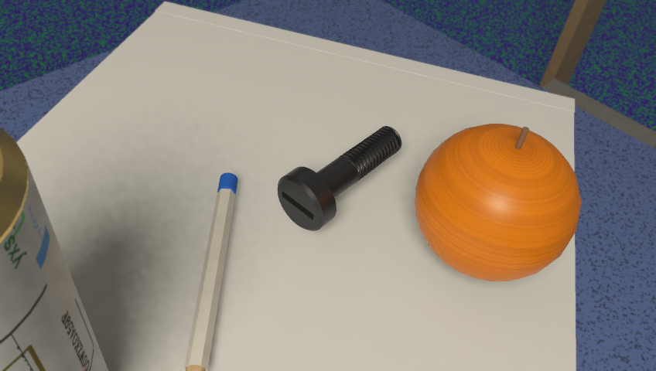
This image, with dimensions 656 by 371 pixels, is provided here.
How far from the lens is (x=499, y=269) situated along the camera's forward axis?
0.240 m

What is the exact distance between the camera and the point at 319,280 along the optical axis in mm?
263

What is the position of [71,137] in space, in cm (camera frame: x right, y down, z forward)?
(-13.9, -2.6, 31.5)

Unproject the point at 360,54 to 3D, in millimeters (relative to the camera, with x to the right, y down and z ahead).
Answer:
(22, -89, 396)

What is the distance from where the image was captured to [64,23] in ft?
7.643

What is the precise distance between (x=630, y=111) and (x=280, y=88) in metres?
2.241

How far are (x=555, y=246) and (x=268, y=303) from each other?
0.122 meters

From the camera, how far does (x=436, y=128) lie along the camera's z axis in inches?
13.68

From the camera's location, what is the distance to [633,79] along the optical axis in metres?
2.402

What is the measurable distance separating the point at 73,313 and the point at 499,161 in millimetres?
164

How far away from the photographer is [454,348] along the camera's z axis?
24.5 cm

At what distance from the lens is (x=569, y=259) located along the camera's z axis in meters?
0.285

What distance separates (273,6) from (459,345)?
91.9cm

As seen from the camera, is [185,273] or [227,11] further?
[227,11]

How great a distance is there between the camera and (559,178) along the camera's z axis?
0.235m

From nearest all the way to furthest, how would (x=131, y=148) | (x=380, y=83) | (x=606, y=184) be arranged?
(x=131, y=148), (x=380, y=83), (x=606, y=184)

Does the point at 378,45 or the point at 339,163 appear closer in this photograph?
the point at 339,163
